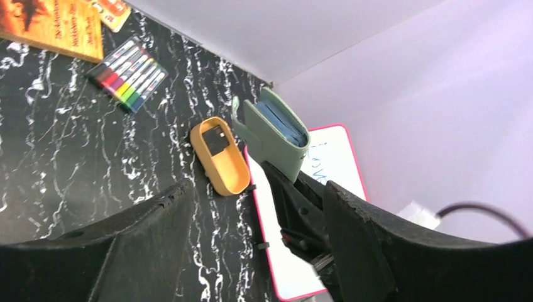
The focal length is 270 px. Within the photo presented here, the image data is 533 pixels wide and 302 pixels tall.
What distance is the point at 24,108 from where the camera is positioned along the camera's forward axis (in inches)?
15.53

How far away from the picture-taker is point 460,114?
66.8 centimetres

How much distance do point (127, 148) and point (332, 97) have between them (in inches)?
25.71

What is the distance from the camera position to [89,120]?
463 millimetres

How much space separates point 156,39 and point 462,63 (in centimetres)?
76.2

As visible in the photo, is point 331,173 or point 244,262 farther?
point 331,173

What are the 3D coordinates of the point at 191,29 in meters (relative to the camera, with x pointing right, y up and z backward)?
(-0.184, 0.331, -0.715)

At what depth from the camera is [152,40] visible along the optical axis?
2.039ft

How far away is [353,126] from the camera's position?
33.08 inches

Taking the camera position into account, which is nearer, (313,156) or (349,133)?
(313,156)

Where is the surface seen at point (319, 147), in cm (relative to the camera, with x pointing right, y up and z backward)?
(16.2, 1.7, -76.2)

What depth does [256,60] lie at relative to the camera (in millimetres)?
893

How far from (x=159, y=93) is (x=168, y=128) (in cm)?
8.0

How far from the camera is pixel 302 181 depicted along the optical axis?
28.4 cm

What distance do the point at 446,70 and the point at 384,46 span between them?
0.627 feet

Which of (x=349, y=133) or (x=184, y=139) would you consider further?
(x=349, y=133)

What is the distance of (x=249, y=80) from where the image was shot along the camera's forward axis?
90.6 centimetres
